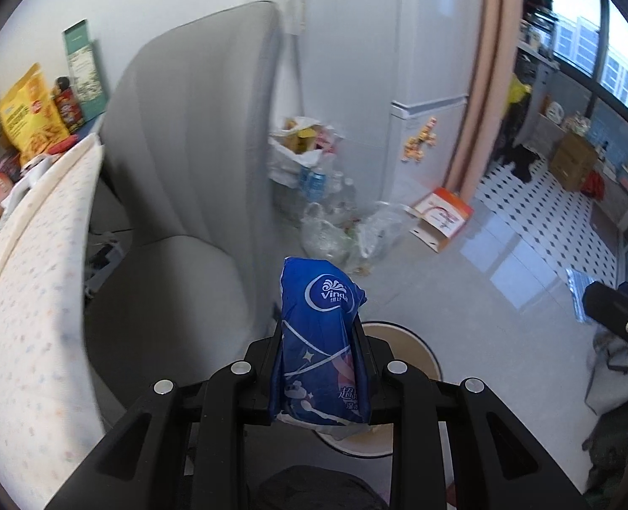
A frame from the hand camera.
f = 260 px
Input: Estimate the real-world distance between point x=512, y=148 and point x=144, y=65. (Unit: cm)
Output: 222.2 centimeters
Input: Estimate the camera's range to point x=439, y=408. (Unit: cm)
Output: 6.1 centimeters
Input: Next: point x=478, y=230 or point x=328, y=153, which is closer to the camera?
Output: Point x=328, y=153
